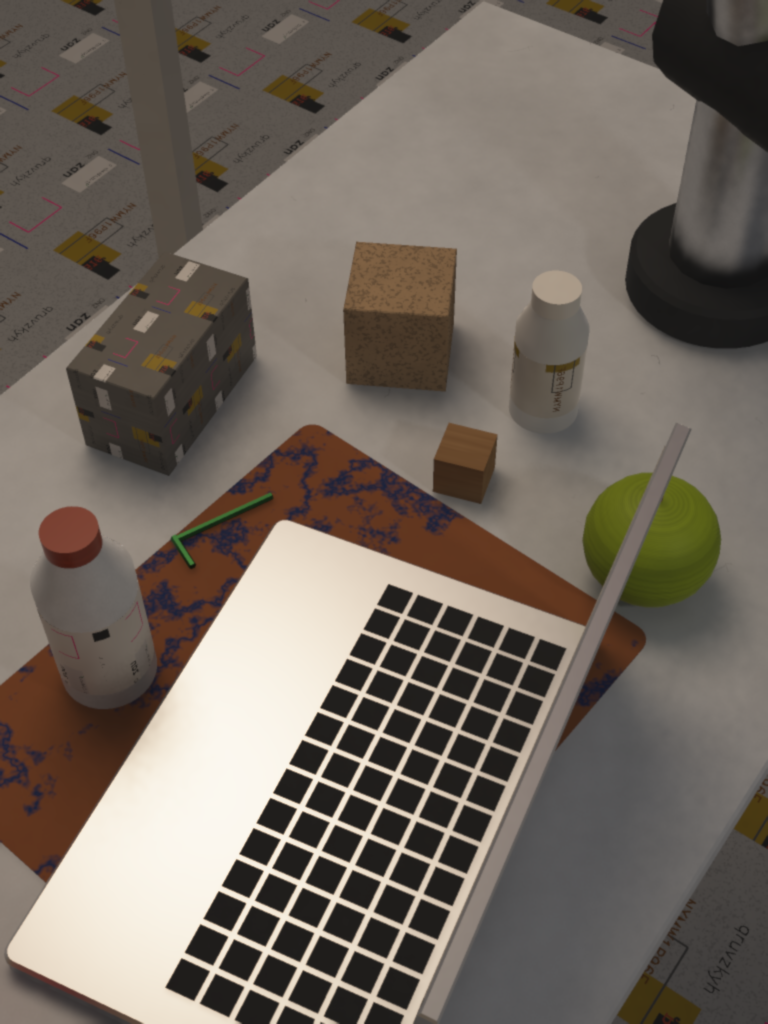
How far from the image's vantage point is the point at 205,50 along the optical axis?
2839mm

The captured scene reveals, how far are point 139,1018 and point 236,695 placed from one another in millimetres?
182

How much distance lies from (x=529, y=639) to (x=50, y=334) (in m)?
1.69

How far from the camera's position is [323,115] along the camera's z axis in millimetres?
2701

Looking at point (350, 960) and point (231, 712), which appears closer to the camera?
point (350, 960)

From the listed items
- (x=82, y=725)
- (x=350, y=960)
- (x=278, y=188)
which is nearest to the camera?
(x=350, y=960)

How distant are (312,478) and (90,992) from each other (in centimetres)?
34.8

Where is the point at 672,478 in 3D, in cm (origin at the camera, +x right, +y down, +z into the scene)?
(16.5, -1.9, 81.2)

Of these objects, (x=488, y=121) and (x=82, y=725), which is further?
(x=488, y=121)

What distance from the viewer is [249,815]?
74.3 centimetres

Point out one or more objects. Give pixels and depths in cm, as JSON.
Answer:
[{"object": "laptop", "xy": [320, 794], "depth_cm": 74.9}, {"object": "bottle", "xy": [549, 355], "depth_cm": 87.0}]

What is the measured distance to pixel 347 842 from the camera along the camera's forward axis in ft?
2.40

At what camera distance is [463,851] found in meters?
0.73

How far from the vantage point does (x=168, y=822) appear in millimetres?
741

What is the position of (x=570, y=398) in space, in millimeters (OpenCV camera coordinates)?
(119, -73, 906)

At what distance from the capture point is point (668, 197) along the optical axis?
1.07 meters

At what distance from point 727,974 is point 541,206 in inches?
39.80

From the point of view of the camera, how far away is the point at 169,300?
902 millimetres
